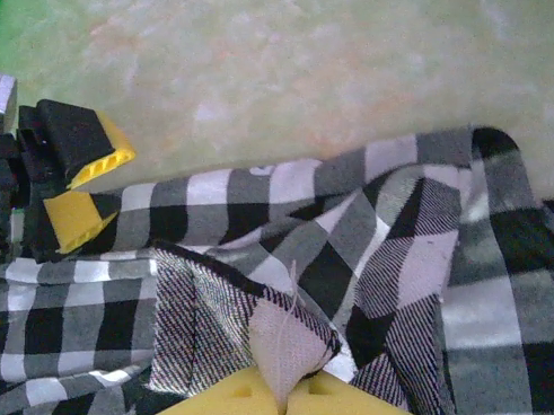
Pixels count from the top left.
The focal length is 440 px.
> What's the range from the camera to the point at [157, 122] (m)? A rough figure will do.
0.40 metres
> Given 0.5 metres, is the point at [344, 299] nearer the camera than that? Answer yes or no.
yes
